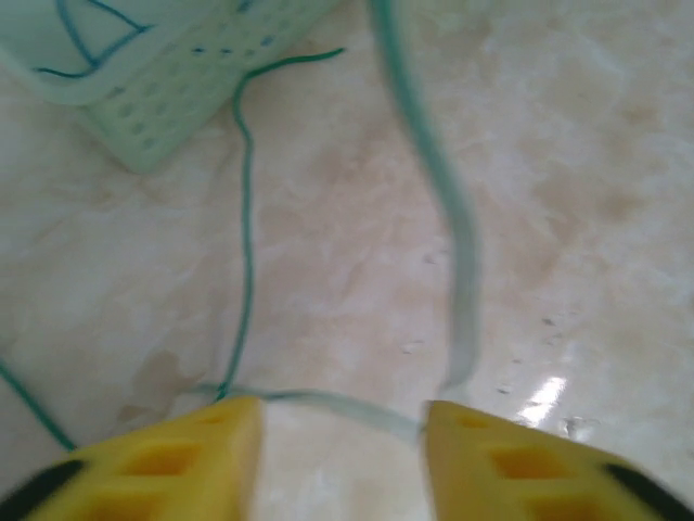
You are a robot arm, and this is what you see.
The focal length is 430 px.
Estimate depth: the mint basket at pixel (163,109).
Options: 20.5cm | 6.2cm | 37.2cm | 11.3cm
20.5cm
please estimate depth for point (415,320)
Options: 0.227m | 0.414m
0.227m
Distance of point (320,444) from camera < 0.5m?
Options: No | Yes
Yes
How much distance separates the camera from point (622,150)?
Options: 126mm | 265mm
265mm
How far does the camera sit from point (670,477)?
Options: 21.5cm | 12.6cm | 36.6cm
21.5cm
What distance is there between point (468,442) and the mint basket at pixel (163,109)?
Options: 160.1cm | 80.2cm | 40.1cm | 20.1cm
20.1cm
